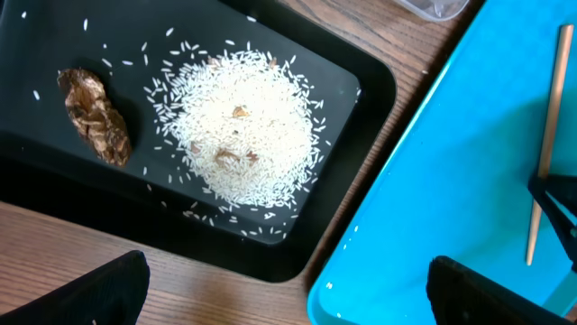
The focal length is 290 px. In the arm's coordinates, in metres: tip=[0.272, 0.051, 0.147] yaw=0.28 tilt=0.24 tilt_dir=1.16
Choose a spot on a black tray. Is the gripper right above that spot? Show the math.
Black tray: at (59, 181)
Where the gripper would land: (260, 155)
Error right in the picture: about -0.152 m
Error up in the picture: about -0.017 m
Picture right, in the arm's axes = (cos(yaw), sin(yaw)) = (cos(0.28), sin(0.28)) = (0.961, 0.276)
Picture up, in the arm's axes = (-sin(yaw), cos(yaw)) = (-0.276, 0.961)
Move = error right * picture right + error up * picture up = -0.152 * (0.961, 0.276) + (-0.017) * (-0.276, 0.961) = (-0.141, -0.058) m
Goal = tip + move = (0.272, 0.051) + (-0.141, -0.058) = (0.131, -0.007) m
Distance to move = sqrt((-0.141)^2 + (-0.058)^2) = 0.152 m
Lined up (within 0.02 m)? 0.152 >= 0.02, so no
